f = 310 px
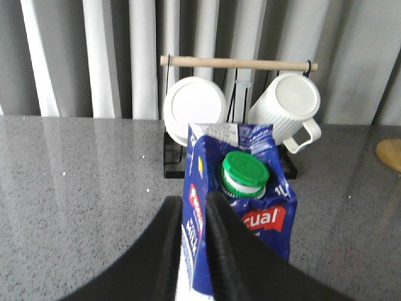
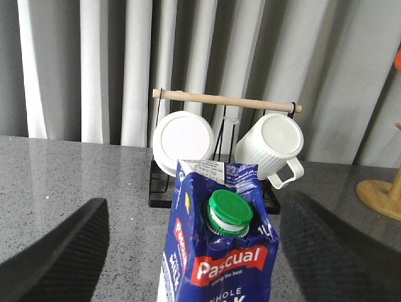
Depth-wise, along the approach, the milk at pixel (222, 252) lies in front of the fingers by 5.7 cm.
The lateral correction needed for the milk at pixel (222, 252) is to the right.
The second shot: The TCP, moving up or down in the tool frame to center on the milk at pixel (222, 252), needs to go 6.1 cm down.
